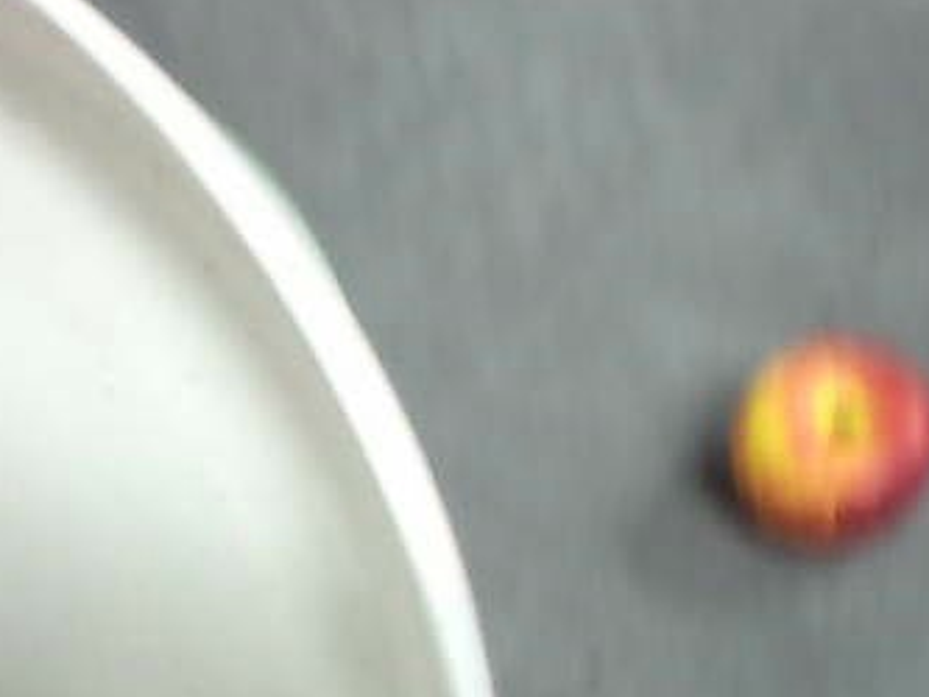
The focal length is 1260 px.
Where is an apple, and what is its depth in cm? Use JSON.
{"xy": [841, 425], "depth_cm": 44.1}
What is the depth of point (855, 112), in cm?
60.1
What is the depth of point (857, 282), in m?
0.55
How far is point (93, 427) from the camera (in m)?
0.15
